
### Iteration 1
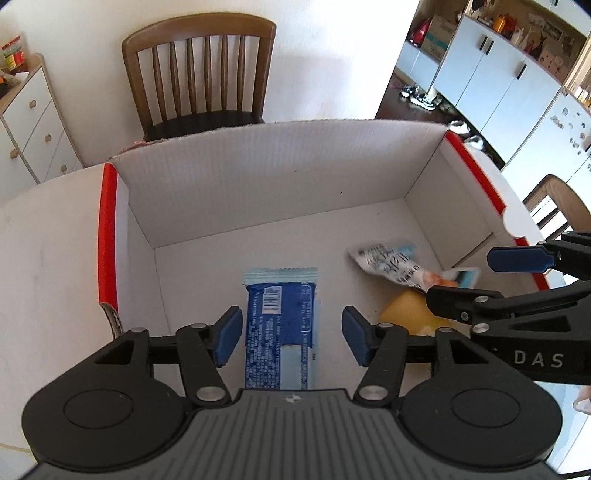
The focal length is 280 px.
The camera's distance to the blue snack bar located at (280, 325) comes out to 16.8 centimetres.
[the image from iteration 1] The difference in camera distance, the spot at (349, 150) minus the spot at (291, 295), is 2.9 centimetres.
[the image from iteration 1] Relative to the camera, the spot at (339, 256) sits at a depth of 25.6 centimetres.

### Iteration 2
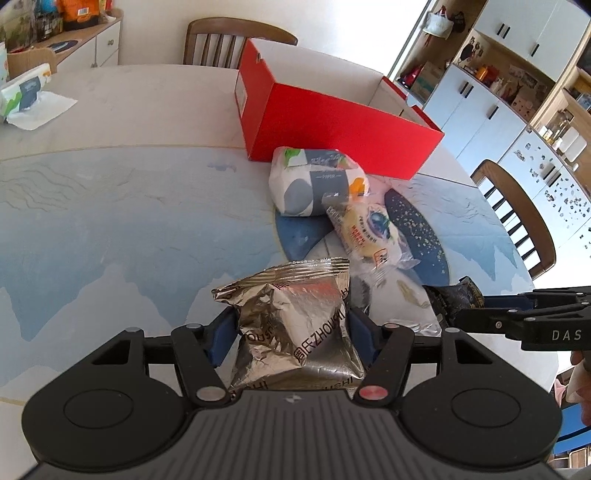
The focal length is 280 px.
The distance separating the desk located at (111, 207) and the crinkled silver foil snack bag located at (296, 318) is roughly 22.1 centimetres.
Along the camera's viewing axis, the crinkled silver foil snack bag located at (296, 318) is 13.0 centimetres out.
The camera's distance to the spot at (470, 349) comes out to 7.5 centimetres.
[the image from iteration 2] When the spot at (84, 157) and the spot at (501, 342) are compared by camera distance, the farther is the spot at (501, 342).
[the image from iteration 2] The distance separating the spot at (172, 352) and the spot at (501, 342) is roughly 41.4 centimetres.
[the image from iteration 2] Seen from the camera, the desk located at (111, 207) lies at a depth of 23.1 centimetres.
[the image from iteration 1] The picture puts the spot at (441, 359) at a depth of 7.0 centimetres.
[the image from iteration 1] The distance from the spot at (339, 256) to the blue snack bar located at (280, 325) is 10.9 centimetres.
